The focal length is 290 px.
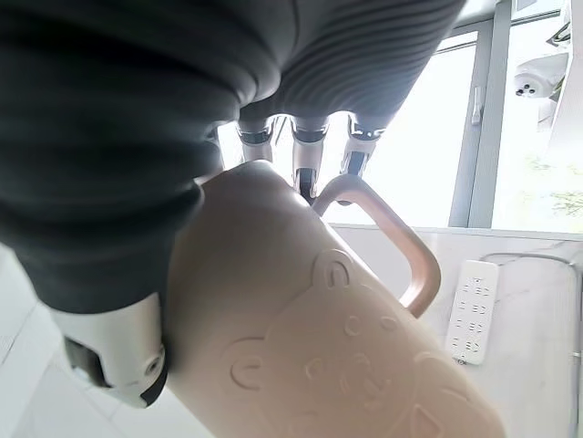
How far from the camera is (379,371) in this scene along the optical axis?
0.298ft

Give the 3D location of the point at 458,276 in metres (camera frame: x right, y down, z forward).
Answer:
(0.424, 0.098, 0.683)

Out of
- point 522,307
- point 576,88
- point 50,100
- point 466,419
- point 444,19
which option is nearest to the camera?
point 50,100

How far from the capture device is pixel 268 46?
0.188ft

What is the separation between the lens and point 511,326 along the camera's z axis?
24.19 inches

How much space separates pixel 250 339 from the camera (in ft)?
0.28

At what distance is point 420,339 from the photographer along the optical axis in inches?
3.88

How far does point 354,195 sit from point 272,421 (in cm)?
9.8

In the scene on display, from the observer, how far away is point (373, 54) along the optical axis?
72mm

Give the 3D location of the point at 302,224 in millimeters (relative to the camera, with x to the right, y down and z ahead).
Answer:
(8, -4, 99)

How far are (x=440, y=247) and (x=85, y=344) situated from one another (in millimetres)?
826

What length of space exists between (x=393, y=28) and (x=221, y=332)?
9.0 cm

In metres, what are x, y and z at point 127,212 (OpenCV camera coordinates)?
(-0.030, -0.004, 0.057)

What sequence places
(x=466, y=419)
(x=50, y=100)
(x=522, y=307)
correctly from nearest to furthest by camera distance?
(x=50, y=100)
(x=466, y=419)
(x=522, y=307)

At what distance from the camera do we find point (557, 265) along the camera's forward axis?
61.5 cm

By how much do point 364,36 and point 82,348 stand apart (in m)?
0.10

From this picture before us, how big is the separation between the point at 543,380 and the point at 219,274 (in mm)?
751

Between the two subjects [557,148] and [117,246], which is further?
[557,148]

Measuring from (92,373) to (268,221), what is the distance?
6.5 centimetres

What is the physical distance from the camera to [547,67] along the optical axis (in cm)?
57.3

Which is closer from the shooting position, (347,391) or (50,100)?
(50,100)

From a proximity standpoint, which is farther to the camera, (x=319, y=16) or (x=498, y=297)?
(x=498, y=297)

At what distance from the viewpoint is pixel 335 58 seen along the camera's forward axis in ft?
0.24
